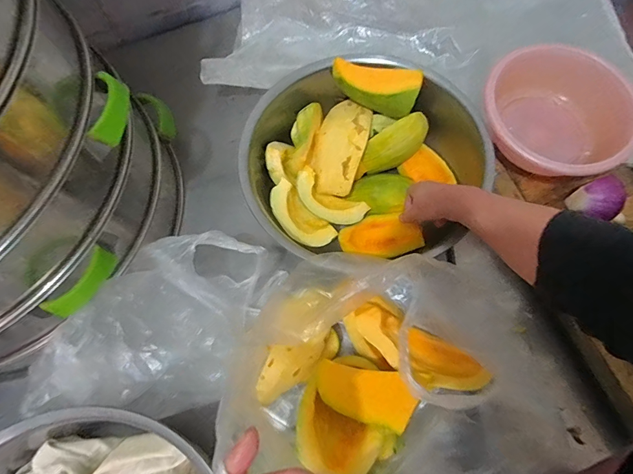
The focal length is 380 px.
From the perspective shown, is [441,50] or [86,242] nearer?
[86,242]

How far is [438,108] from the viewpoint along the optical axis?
630 mm

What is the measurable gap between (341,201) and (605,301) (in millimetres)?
411

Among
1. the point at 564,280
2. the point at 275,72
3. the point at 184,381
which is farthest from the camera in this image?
the point at 275,72

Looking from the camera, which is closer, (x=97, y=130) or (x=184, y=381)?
(x=97, y=130)

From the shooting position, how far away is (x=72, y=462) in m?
0.527

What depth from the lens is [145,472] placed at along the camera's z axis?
51.4 centimetres

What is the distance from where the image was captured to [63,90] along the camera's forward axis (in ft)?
1.498

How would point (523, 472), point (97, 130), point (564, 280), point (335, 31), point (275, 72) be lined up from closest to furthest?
point (523, 472), point (564, 280), point (97, 130), point (275, 72), point (335, 31)

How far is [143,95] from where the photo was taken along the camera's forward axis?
2.280 feet

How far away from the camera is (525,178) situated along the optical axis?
596mm

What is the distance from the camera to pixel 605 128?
616 mm

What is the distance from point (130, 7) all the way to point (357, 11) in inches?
18.19

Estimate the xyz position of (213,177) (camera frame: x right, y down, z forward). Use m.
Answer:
(-0.192, -0.113, 0.741)

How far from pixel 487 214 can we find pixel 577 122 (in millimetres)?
377

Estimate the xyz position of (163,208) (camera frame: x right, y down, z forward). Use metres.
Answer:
(-0.255, -0.048, 0.671)

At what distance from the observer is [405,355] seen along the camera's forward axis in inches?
17.44

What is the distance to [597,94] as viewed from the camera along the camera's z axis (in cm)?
60.0

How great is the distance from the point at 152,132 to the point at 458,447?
0.676 m

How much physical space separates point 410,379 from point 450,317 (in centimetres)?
8.6

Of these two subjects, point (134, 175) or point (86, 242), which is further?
point (134, 175)

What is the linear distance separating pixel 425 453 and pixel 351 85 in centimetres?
55.0

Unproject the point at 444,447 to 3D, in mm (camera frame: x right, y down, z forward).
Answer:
(171, 278, 484)
